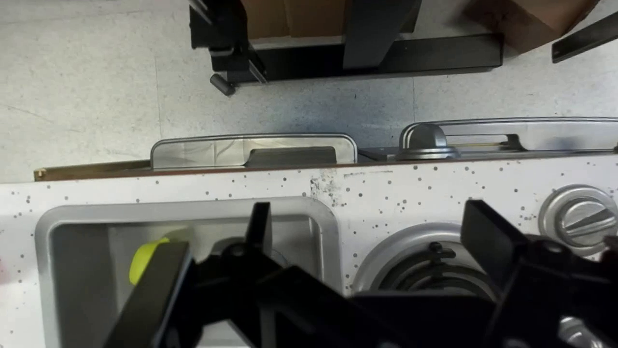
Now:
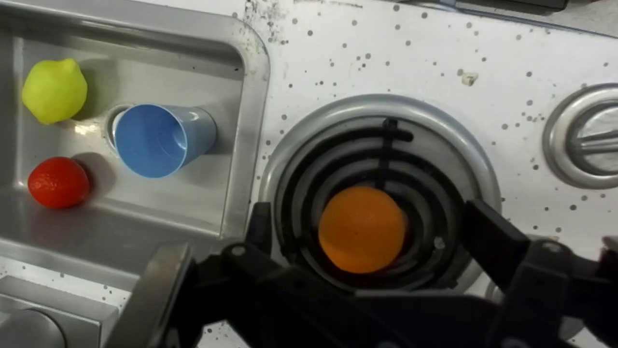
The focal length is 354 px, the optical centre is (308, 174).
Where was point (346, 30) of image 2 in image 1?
[385, 188]
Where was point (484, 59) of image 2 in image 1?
[483, 187]
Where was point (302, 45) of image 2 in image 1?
[357, 203]
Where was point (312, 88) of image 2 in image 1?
[371, 231]
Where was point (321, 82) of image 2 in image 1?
[376, 225]
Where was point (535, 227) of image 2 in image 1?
hidden
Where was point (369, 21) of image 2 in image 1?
[399, 179]
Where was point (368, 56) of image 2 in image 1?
[404, 201]
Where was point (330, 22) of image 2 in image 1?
[373, 185]
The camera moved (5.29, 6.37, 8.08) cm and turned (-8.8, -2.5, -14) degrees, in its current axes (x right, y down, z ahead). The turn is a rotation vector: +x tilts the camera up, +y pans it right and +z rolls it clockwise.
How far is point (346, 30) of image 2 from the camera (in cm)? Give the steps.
In image 1: (385, 188)
Lens distortion: small
With the camera's turn undone = (385, 188) rotated by (8.8, 2.5, 14) degrees = (402, 154)
Disparity in y = 154 - 30 = 124 px
Pixels from centre = 154 - 174 = -20 px
Depth = (focal length × move down - pixels from centre × move ahead) / disparity = (354 × 6.37 - (-20) × 8.08) / 124 = (2254.98 - (-161.6)) / 124 = 2416.58 / 124 = 19.5 cm
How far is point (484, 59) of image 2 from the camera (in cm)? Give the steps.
In image 1: (483, 187)
Lens distortion: small
With the camera's turn undone = (483, 187) rotated by (8.8, 2.5, 14) degrees = (500, 178)
Disparity in y = 178 - 59 = 119 px
Pixels from centre = 178 - 174 = 4 px
Depth = (focal length × move down - pixels from centre × move ahead) / disparity = (354 × 6.37 - 4 × 8.08) / 119 = (2254.98 - 32.32) / 119 = 2222.66 / 119 = 18.7 cm
